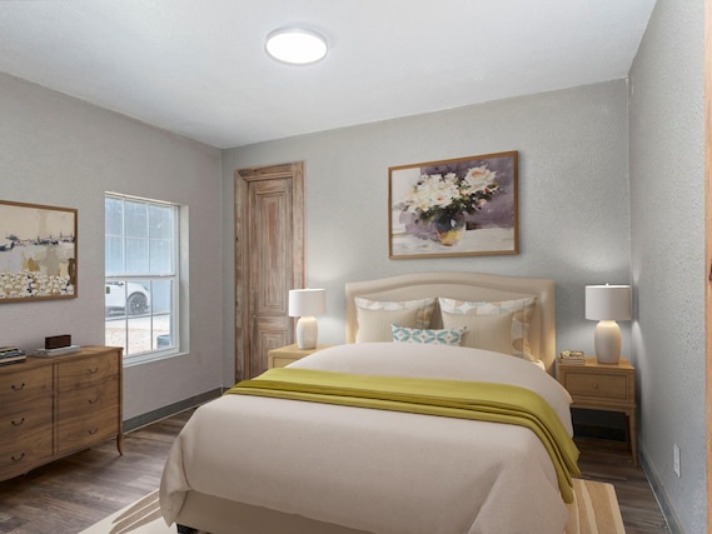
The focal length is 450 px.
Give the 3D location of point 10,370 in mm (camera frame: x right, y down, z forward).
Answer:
(-2049, 617, 2760)

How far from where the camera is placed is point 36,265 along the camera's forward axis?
328 cm

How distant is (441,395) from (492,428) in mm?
356

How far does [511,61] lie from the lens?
3.06 metres

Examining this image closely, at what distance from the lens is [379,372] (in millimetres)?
2659

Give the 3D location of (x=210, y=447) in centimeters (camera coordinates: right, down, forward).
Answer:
(-68, 85, 215)

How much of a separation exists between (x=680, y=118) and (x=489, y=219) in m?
1.77

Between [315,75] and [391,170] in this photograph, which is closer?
[315,75]

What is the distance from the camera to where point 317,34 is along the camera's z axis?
2698 millimetres

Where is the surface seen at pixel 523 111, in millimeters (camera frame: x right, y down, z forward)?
(1367, -1263, 3643)

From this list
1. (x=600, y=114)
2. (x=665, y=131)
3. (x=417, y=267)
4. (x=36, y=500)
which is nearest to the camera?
(x=665, y=131)

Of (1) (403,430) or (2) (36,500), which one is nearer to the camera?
(1) (403,430)

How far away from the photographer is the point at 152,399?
13.5 ft

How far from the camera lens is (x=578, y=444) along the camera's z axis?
11.0 ft

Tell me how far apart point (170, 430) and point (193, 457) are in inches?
76.3

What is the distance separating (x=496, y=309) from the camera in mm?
3370

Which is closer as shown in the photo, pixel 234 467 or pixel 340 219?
pixel 234 467

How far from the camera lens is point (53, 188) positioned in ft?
11.2

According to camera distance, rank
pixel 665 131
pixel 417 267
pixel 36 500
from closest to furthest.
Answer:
pixel 665 131 → pixel 36 500 → pixel 417 267

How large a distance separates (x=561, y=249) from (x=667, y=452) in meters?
1.63

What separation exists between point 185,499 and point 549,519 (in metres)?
1.70

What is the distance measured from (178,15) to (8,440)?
8.66 ft

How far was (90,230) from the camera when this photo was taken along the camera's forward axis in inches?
145
